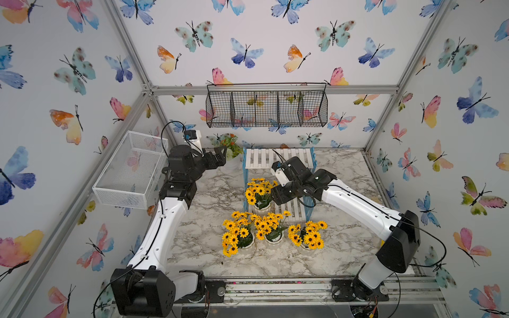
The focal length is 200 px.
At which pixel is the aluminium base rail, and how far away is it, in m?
(280, 290), 0.763 m
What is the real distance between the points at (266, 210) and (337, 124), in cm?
65.0
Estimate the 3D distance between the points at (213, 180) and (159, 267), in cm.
69.9
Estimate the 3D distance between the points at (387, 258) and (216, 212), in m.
0.717
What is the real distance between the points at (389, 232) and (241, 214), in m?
0.514
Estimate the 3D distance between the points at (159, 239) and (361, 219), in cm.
47.8
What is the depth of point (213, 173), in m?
1.126
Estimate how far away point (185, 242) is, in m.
0.874
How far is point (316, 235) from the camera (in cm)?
72.8
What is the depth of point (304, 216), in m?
0.933
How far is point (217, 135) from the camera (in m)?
1.199
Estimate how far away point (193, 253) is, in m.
0.849
